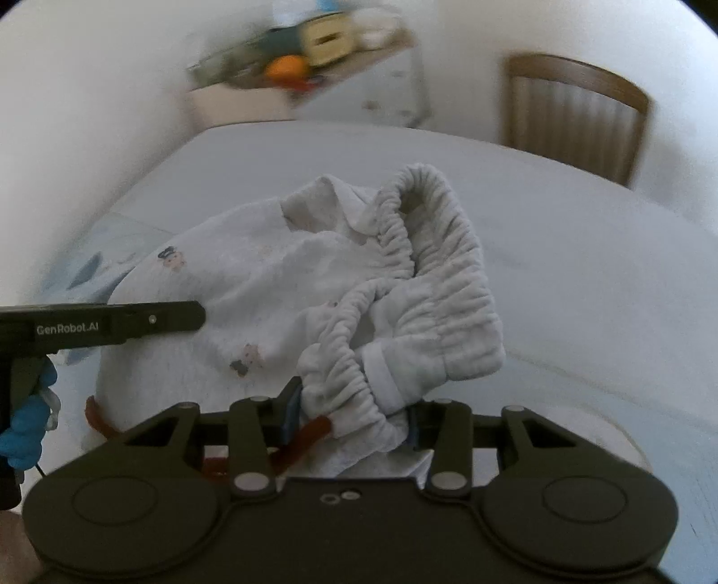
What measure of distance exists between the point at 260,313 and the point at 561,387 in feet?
0.683

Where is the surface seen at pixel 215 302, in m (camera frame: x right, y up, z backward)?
(-0.084, 0.005, -0.197)

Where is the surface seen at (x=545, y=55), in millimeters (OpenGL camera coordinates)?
(516, 676, -576)

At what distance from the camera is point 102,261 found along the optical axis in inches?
17.54

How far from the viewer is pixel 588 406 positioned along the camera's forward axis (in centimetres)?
18.5

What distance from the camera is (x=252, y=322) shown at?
7.51 inches

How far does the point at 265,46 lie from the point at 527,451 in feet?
3.073

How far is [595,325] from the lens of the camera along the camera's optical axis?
0.716 feet

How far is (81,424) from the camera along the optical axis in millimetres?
270

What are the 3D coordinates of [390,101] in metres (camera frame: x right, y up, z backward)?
(0.113, 0.587, -0.805)

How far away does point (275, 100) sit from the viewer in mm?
565

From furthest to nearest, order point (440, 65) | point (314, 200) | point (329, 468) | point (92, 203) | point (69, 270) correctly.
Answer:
1. point (440, 65)
2. point (92, 203)
3. point (69, 270)
4. point (314, 200)
5. point (329, 468)

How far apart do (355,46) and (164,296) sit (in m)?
0.883

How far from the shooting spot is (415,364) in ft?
0.372

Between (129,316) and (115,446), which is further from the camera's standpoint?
(129,316)

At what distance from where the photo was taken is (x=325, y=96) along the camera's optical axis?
23.98 inches

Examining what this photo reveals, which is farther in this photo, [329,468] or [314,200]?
[314,200]

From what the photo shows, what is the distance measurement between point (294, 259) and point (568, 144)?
97.9 centimetres

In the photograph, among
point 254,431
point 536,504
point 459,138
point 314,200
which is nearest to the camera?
point 536,504

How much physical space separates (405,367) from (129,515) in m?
0.094

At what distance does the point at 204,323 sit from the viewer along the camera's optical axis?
0.637ft

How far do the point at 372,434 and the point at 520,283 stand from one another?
8.25 inches

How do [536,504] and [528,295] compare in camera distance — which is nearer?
[536,504]
